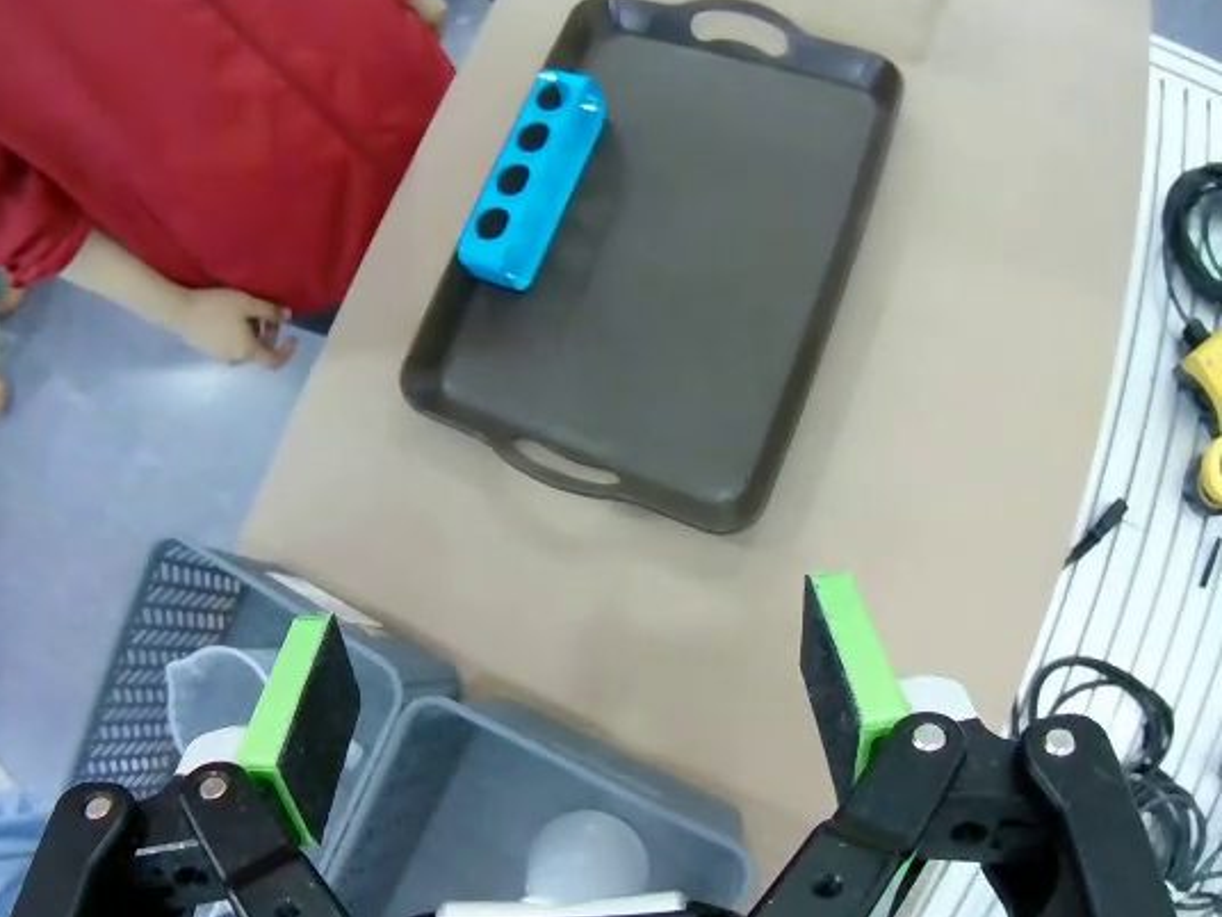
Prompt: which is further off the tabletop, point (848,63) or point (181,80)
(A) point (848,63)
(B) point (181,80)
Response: B

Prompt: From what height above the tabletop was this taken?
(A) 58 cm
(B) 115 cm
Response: A

